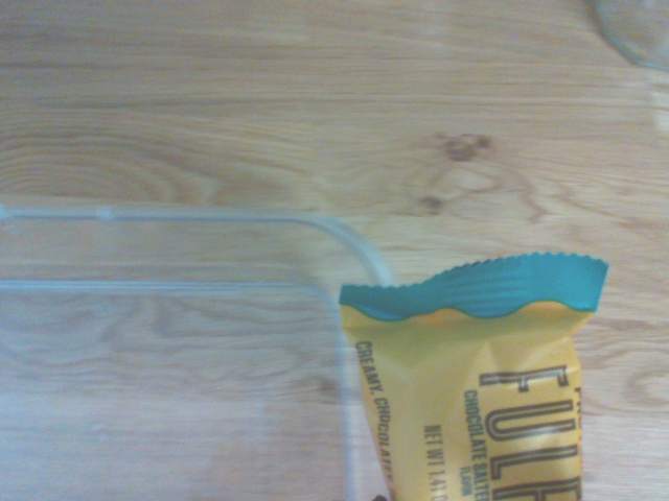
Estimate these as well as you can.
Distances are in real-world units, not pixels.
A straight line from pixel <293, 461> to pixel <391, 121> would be 7.3 in long.
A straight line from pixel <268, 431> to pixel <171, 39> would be 8.5 in long.
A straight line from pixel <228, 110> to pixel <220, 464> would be 7.2 in long.
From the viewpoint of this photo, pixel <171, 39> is 13.8 in away.
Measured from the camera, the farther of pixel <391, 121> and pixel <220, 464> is pixel <391, 121>.
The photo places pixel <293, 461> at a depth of 12.0 in.
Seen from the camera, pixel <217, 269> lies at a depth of 12.7 in.
